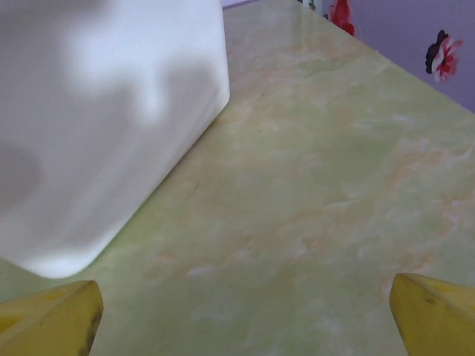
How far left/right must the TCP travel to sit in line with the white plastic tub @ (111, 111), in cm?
Left by 6.1 cm

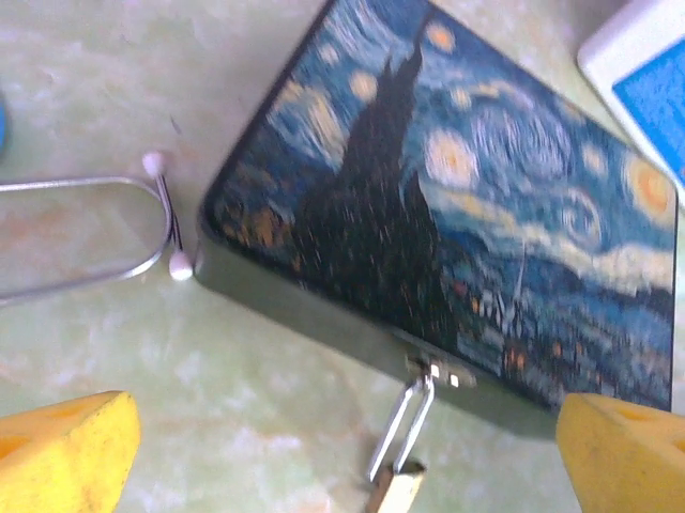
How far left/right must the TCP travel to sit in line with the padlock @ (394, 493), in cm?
Right by 2.4 cm

